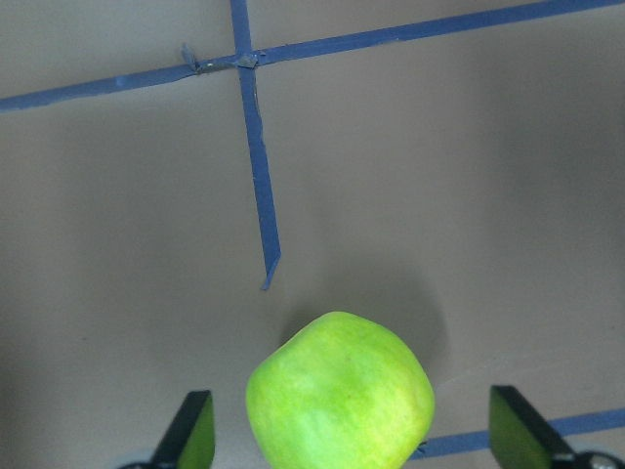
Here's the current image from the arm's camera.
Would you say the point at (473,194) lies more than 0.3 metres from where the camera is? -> No.
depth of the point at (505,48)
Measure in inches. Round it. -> 10 inches.
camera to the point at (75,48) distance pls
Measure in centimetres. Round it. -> 28 centimetres.
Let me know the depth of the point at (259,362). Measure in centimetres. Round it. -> 25 centimetres.
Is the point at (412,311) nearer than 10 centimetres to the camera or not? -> No.
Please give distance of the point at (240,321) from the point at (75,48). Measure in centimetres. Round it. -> 19 centimetres.
